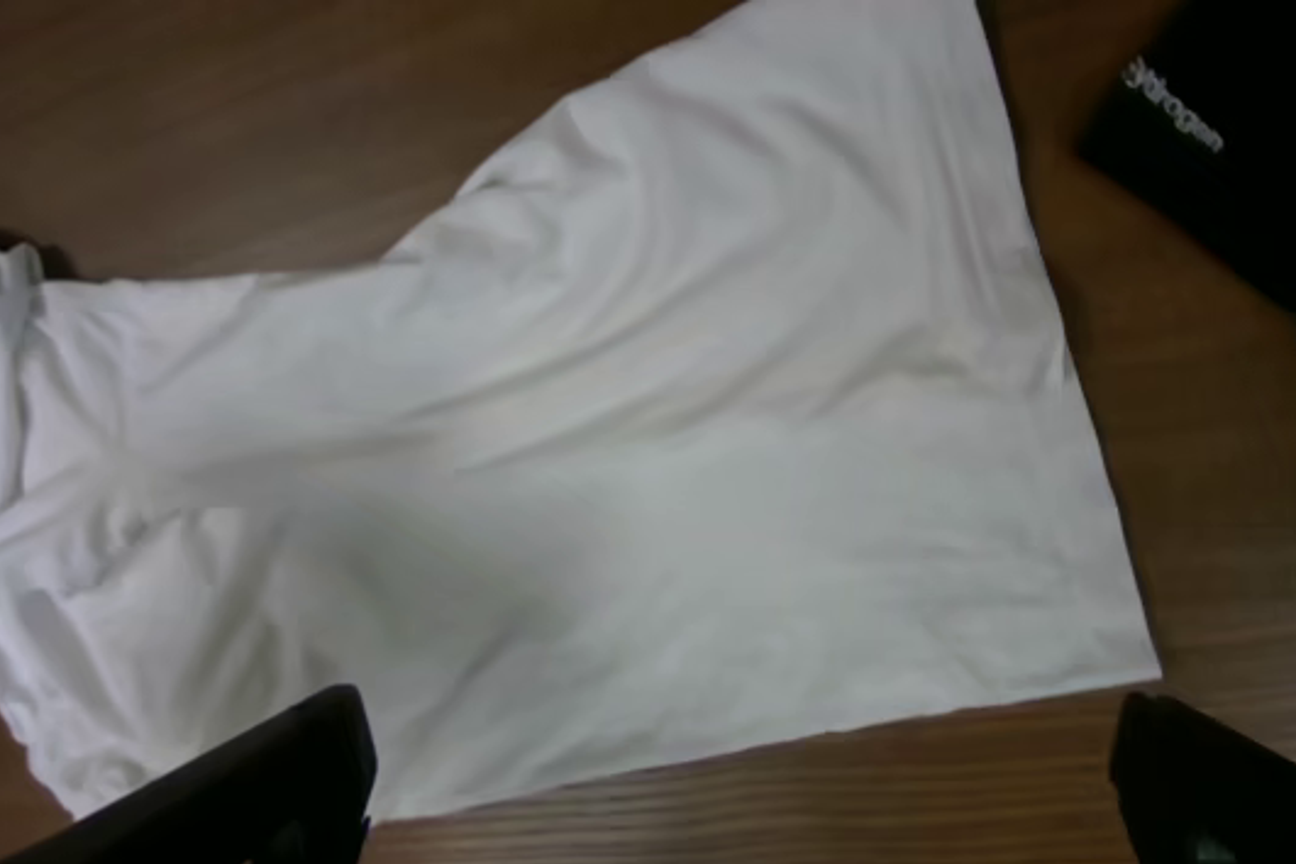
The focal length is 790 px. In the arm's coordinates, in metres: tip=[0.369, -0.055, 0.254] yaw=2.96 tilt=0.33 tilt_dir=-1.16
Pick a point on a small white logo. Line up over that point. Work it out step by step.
Small white logo: at (1143, 81)
Where the gripper would land: (873, 425)
Gap right in the picture ~ 0.099 m
Gap up in the picture ~ 0.137 m
Picture right, in the arm's axes = (cos(yaw), sin(yaw)) = (cos(2.96), sin(2.96)) = (-0.984, 0.181)
Picture up, in the arm's axes = (-sin(yaw), cos(yaw)) = (-0.181, -0.984)
Move = gap right * picture right + gap up * picture up = 0.099 * (-0.984, 0.181) + 0.137 * (-0.181, -0.984) = (-0.122, -0.117) m
Target = tip + move = (0.369, -0.055) + (-0.122, -0.117) = (0.247, -0.172) m
Length of the move = sqrt((-0.122)**2 + (-0.117)**2) = 0.169 m
Already lined up (within 0.02 m)? 0.169 >= 0.02, so no
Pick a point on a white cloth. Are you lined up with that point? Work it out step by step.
White cloth: at (623, 477)
Where the gripper would land: (873, 425)
Gap right in the picture ~ -0.118 m
Gap up in the picture ~ -0.031 m
Picture right, in the arm's axes = (cos(yaw), sin(yaw)) = (cos(2.96), sin(2.96)) = (-0.984, 0.181)
Picture up, in the arm's axes = (-sin(yaw), cos(yaw)) = (-0.181, -0.984)
Move = gap right * picture right + gap up * picture up = -0.118 * (-0.984, 0.181) + (-0.031) * (-0.181, -0.984) = (0.122, 0.009) m
Target = tip + move = (0.369, -0.055) + (0.122, 0.009) = (0.491, -0.046) m
Length of the move = sqrt(0.122**2 + 0.009**2) = 0.122 m
Lined up (within 0.02 m)? 0.122 >= 0.02, so no
